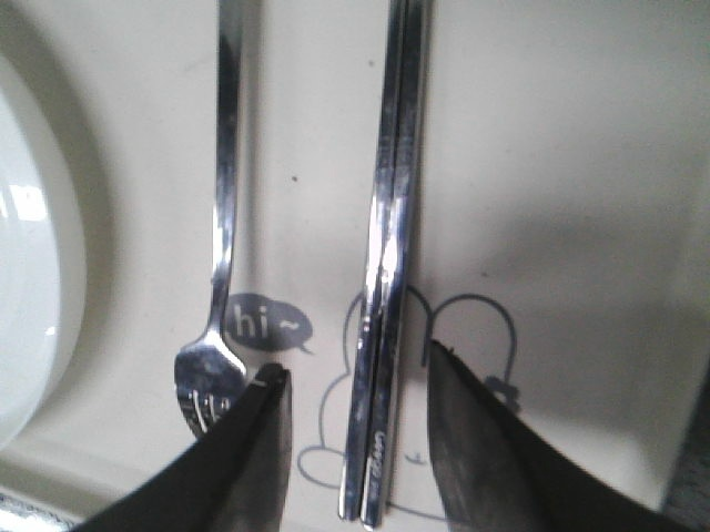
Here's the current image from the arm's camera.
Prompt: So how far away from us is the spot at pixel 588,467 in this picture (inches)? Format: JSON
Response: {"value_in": 5.7}

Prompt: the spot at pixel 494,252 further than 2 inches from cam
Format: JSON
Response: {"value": true}

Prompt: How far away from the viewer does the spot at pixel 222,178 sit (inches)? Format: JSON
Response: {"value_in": 6.2}

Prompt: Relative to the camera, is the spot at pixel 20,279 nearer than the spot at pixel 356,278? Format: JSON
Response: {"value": false}

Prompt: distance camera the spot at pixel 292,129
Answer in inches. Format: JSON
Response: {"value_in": 5.9}

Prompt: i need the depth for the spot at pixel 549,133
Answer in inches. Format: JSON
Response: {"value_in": 5.1}

